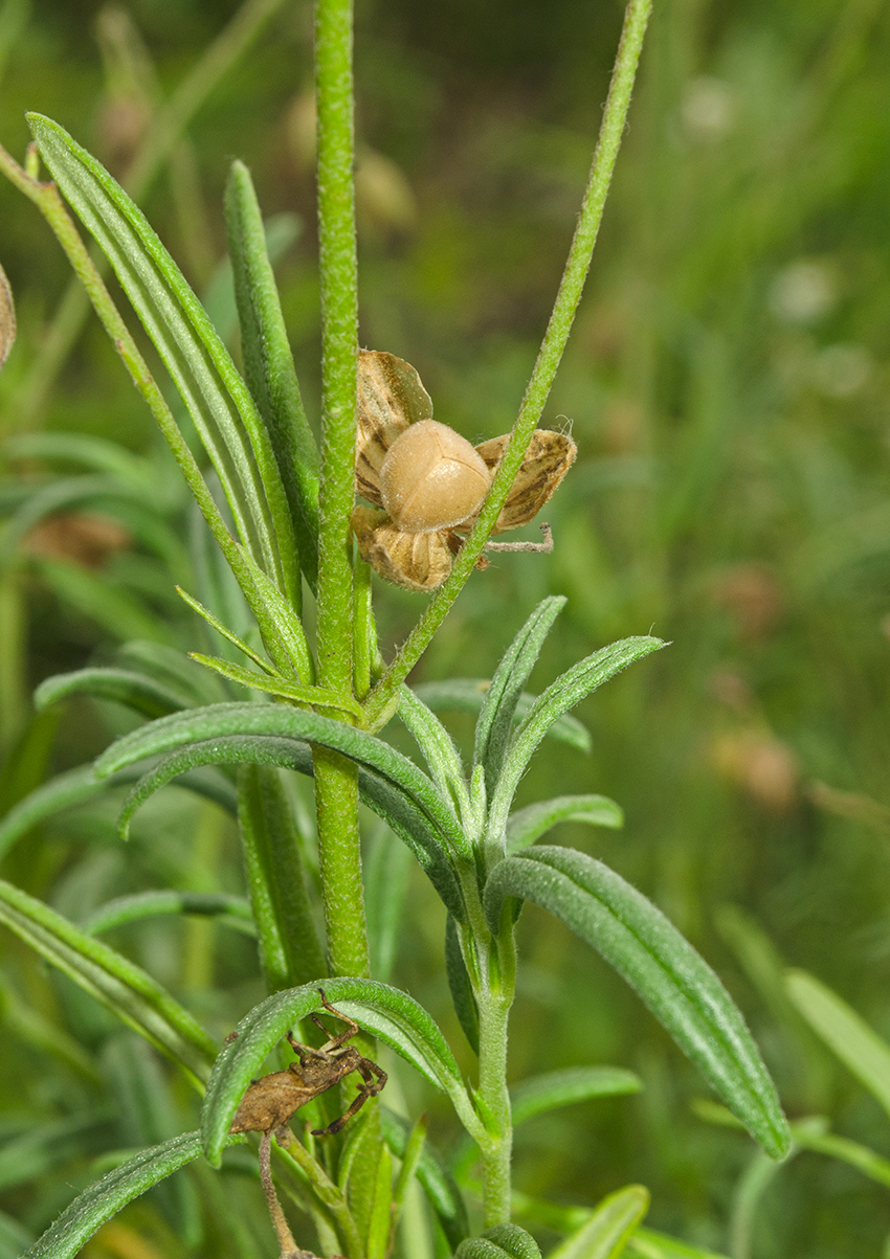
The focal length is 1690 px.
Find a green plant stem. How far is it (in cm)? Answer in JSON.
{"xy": [496, 1078], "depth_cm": 10.2}
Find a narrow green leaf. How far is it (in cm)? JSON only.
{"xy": [182, 347], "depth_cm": 9.7}
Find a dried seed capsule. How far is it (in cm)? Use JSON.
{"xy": [431, 478], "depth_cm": 9.6}
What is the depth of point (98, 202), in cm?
9.6
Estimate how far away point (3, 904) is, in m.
0.110
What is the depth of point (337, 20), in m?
0.081
